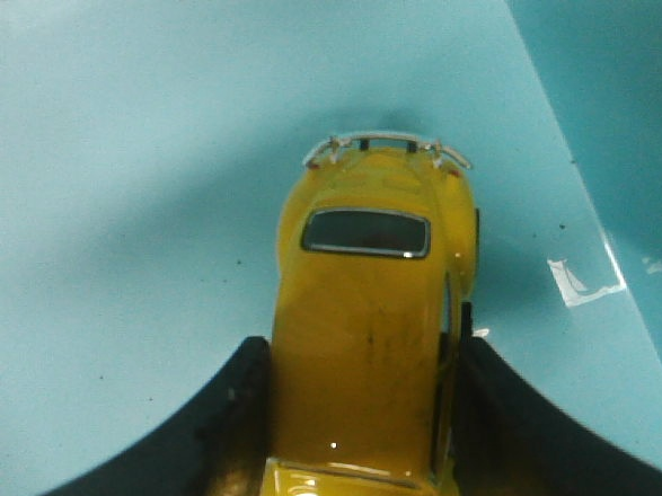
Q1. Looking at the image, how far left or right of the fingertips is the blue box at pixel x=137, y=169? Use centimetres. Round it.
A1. It comes to 7 centimetres to the left.

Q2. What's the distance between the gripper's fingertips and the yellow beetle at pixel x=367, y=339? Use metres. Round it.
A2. 0.02 metres in a straight line.

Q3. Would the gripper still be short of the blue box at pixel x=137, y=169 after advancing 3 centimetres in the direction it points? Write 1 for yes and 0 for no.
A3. 1

